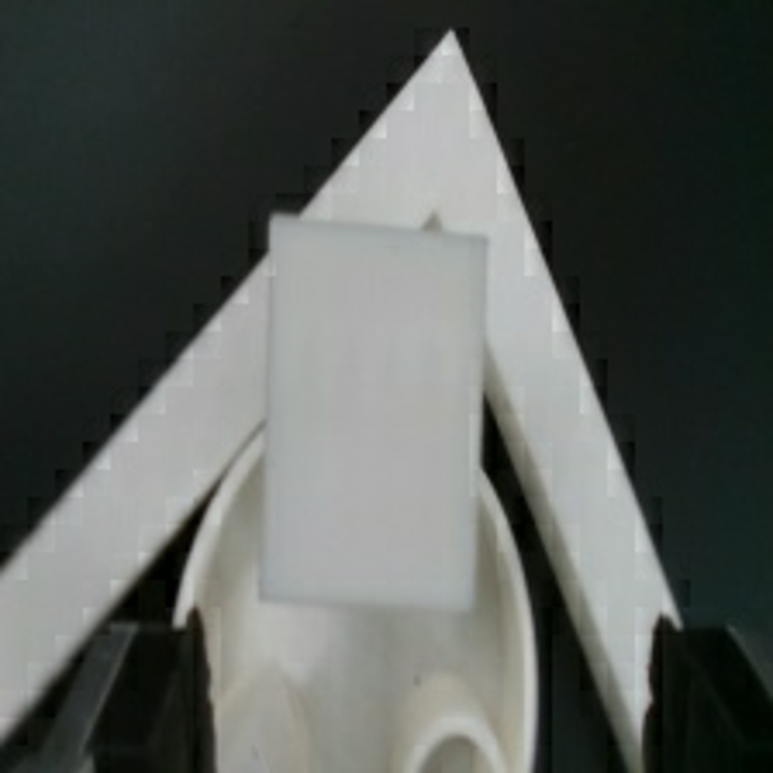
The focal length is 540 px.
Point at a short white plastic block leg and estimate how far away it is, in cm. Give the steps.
Pixel: (377, 333)
Opposite edges: (272, 410), (478, 417)
Apparent size = √((478 − 272)² + (417 − 410)²) = 206 px
Physical size ≈ 3.4 cm
Depth = focal length × physical size / apparent size = 540 × 3.4 / 206 = 8.9 cm
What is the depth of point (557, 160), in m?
0.180
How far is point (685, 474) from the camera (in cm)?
18.6
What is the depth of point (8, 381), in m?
0.167
